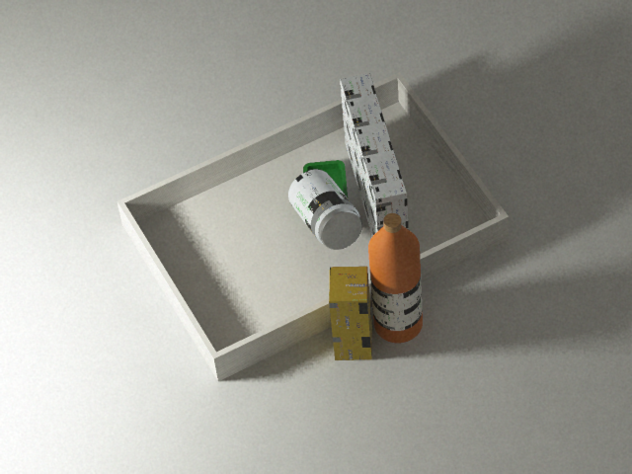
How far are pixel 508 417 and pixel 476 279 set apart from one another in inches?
11.60

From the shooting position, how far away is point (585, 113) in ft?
13.396

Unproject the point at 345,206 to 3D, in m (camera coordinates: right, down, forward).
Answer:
(0.052, -0.054, 3.819)

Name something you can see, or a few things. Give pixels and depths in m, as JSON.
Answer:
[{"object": "bottle", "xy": [395, 281], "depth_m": 3.647}]

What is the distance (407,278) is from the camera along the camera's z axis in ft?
11.974

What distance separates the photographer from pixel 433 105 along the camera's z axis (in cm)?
411.8

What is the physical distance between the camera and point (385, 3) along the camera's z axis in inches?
168.50

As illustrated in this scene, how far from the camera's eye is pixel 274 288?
152.97 inches

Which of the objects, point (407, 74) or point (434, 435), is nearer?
point (434, 435)

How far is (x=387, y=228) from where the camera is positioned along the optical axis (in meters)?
3.576

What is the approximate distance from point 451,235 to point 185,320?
521mm

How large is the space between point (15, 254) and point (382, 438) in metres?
0.799

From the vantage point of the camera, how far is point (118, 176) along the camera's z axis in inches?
160.04

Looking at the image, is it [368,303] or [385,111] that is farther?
[385,111]

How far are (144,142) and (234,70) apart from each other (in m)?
0.242

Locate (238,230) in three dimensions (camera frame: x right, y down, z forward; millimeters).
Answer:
(-144, -12, 3968)

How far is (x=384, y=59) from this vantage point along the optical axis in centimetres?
419.3

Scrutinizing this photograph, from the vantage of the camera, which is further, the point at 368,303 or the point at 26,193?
the point at 26,193
